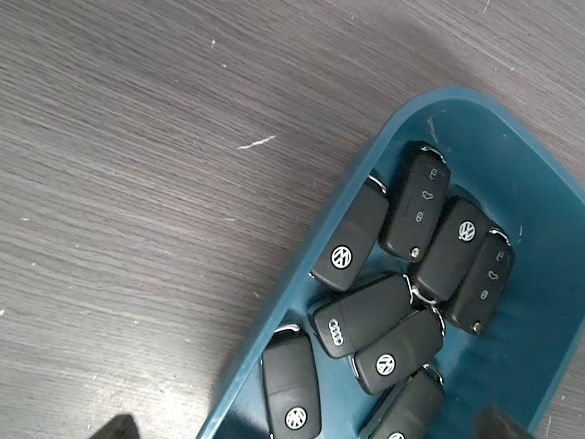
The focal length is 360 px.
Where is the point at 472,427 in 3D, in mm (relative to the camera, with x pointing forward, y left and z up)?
(220, -115, -124)

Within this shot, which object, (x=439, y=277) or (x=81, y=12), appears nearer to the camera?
(x=81, y=12)

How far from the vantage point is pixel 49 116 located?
19.0 cm

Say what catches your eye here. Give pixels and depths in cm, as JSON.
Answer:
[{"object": "teal storage box", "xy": [559, 235], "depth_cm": 21.0}]

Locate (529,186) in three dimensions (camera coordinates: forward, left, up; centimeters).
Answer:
(20.4, -13.6, 1.7)

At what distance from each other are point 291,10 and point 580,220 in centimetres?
20.0

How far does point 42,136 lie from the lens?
0.621 feet

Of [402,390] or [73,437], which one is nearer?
[73,437]

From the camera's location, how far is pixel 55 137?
19.1cm

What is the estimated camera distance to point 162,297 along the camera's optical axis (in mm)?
207

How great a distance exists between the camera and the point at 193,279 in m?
0.211

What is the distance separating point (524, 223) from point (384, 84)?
0.124 m

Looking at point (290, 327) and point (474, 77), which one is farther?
point (474, 77)

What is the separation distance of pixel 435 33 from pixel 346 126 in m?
0.089

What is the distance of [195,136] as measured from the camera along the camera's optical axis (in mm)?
208

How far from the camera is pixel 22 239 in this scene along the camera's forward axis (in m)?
0.188

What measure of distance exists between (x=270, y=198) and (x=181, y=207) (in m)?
0.052

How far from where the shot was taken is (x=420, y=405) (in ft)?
0.756
